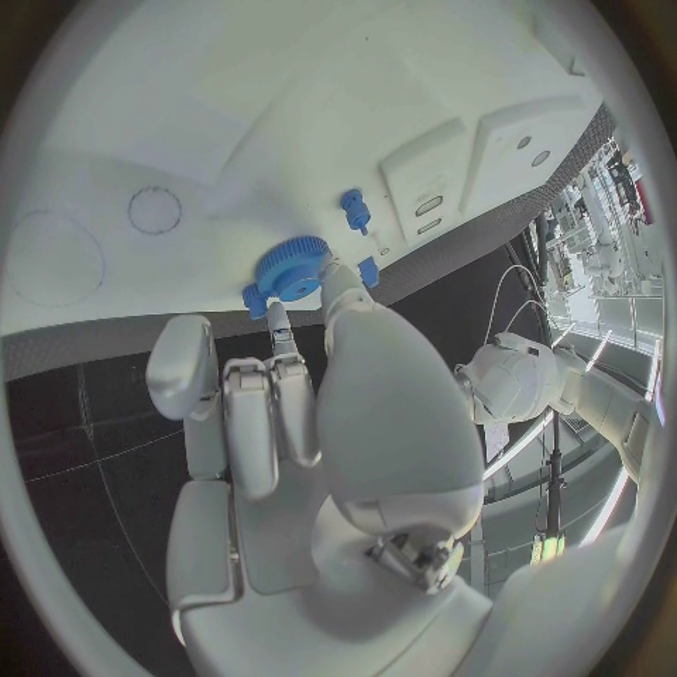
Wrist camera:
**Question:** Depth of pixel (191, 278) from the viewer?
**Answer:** That's 10.1 centimetres.

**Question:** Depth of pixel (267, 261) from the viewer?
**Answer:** That's 12.1 centimetres.

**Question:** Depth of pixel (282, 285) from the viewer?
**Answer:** That's 13.2 centimetres.

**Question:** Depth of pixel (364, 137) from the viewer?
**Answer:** That's 6.6 centimetres.

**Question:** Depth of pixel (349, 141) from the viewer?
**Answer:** That's 6.7 centimetres.

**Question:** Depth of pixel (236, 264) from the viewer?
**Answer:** That's 11.5 centimetres.

